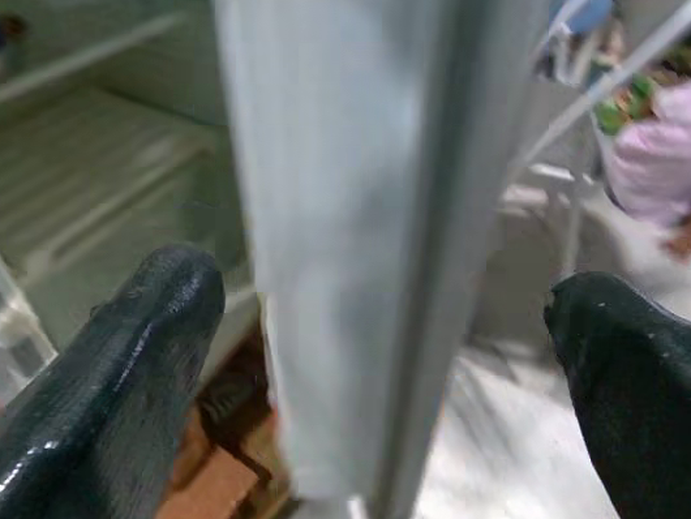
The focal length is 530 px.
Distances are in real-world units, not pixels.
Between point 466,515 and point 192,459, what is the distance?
17.22 inches

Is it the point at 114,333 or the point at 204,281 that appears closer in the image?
the point at 114,333

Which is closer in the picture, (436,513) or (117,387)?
(117,387)

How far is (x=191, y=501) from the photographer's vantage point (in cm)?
76.2

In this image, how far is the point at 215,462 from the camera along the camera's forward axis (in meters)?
0.804

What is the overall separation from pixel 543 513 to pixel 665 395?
90.4 centimetres

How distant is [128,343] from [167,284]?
0.016 m

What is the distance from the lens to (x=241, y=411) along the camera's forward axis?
92.9 centimetres

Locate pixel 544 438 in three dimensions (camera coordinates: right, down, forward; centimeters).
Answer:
(35.2, 31.8, 93.0)

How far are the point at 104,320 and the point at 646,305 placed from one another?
8.0 centimetres

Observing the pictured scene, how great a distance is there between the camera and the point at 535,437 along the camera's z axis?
3.051 feet

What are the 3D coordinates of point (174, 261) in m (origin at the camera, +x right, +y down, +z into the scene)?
(-0.029, 0.000, 0.087)

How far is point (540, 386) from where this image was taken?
1011 mm

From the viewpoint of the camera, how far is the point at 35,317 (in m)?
0.397

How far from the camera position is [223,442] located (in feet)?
2.889

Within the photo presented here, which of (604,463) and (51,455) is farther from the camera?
(604,463)

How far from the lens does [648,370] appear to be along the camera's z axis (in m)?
0.073

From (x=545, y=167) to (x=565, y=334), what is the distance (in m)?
0.820

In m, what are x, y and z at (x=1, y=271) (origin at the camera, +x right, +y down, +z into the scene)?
(-0.228, 0.008, 0.345)

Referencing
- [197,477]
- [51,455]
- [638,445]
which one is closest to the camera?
[51,455]

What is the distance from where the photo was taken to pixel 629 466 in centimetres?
7.9

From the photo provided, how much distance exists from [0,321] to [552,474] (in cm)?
84.9

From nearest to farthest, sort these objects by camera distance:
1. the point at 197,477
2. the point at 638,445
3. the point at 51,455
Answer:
the point at 51,455, the point at 638,445, the point at 197,477
